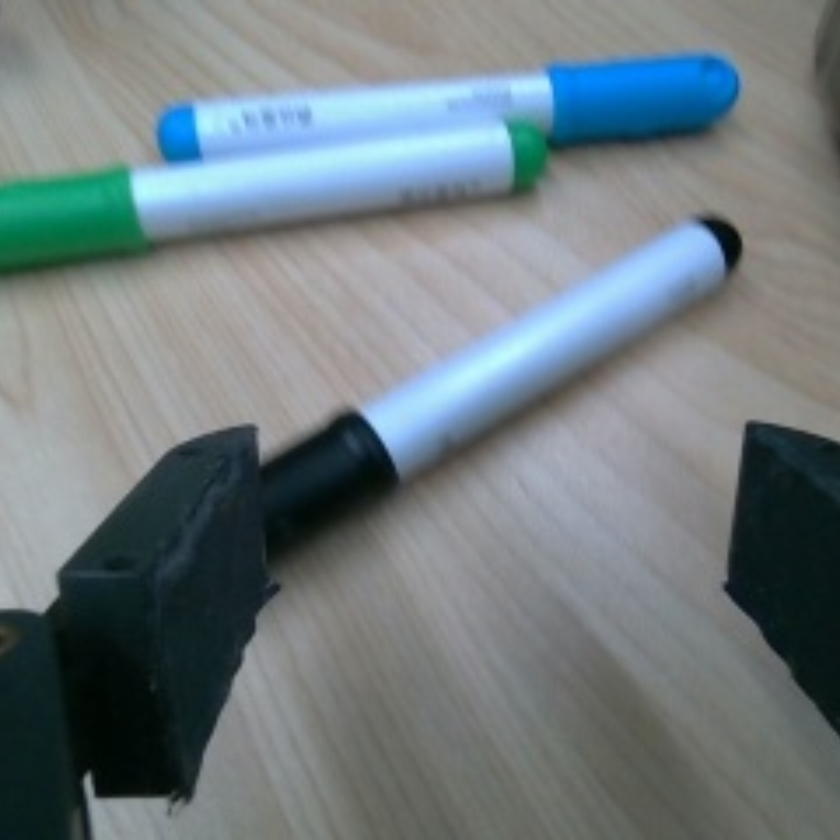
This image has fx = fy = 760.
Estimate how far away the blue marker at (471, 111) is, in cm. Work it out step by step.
True size ≈ 13.3 cm
Opposite edges: (158, 136), (737, 91)
Apparent size = √((737 - 158)² + (136 - 91)²) = 581 px
Distance = focal length · true size / apparent size = 760 · 13.3 / 581 = 17.4 cm
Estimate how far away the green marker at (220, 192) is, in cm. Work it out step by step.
True size ≈ 1.3 cm
Opposite edges: (217, 162), (225, 228)
Apparent size = √((225 - 217)² + (228 - 162)²) = 66 px
Distance = focal length · true size / apparent size = 760 · 1.3 / 66 = 15.0 cm
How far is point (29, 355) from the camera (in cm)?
15.1
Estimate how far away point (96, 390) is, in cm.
14.7
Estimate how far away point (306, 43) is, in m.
0.203
